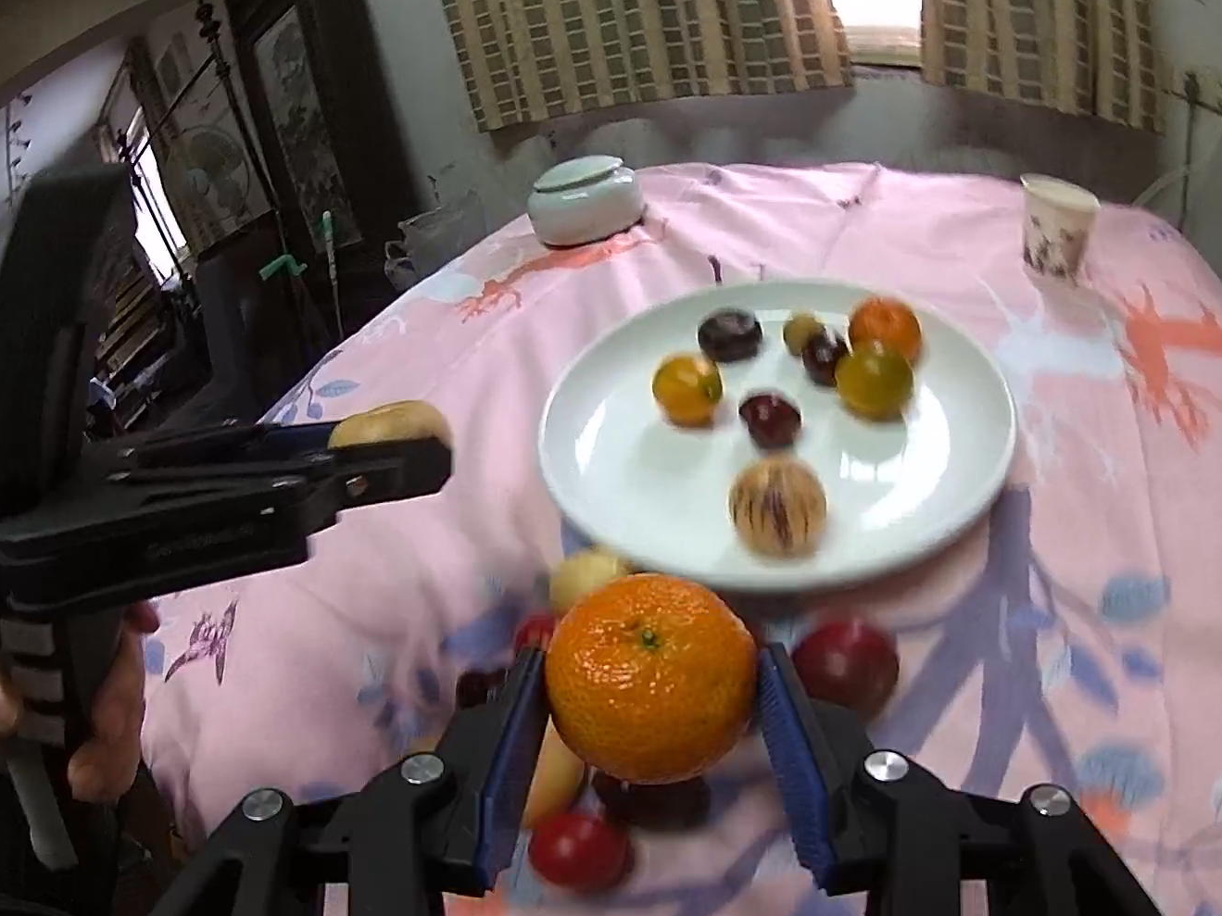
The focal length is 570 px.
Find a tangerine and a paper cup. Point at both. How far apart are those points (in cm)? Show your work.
Tangerine: pixel (651, 664), depth ≈ 10.7 cm
Paper cup: pixel (1058, 208), depth ≈ 32.0 cm
Offset across the image ≈ 42.0 cm
Depth offset = 32.0 − 10.7 = 21.3 cm
Straight-line distance = √(offset across the image² + depth offset²) = √(42.0² + 21.3²) = 47.1 cm
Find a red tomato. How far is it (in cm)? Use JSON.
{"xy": [579, 852], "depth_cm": 16.1}
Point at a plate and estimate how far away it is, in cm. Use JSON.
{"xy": [641, 484], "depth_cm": 29.9}
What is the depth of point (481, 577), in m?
0.282
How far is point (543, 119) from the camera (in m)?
1.102
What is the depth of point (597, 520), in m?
0.255
